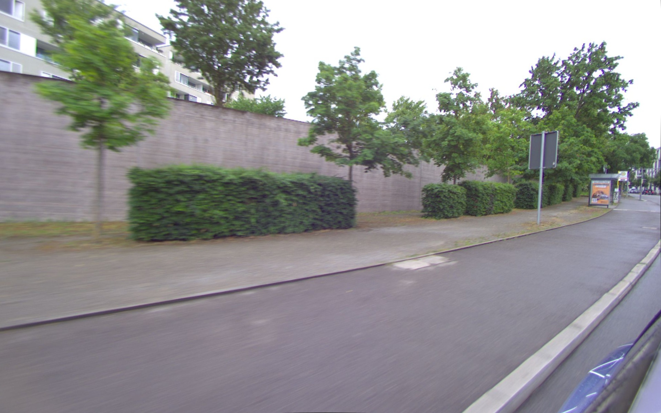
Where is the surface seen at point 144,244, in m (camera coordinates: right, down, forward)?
(-4.04, 0.91, 7.60)

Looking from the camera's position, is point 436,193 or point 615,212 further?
point 615,212

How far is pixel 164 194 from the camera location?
7913mm

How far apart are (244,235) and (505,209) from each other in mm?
17771

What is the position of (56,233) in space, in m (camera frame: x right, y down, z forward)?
(-7.09, 0.77, 8.98)

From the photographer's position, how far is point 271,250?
7518mm

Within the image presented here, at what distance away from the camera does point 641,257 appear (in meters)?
8.29

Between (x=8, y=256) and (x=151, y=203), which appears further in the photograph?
(x=151, y=203)

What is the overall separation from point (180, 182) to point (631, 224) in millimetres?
20013

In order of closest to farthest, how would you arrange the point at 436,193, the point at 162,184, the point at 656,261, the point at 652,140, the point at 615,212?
the point at 162,184 → the point at 656,261 → the point at 436,193 → the point at 615,212 → the point at 652,140

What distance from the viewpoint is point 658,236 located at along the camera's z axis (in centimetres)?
1256

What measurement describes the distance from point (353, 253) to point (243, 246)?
260 centimetres

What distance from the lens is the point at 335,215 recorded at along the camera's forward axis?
1138 cm

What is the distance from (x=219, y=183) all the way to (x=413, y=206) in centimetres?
1486

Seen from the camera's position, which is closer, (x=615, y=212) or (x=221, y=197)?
(x=221, y=197)

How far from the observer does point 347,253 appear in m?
7.32

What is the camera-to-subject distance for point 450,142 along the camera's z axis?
1873 cm

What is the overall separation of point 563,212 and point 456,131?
11.1m

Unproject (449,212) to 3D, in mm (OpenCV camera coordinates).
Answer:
(5907, 453, 16375)

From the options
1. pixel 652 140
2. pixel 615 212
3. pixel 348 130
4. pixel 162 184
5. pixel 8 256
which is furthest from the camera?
pixel 652 140

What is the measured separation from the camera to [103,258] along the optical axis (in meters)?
6.19

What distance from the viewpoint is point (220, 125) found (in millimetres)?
14076

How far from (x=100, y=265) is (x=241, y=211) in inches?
153
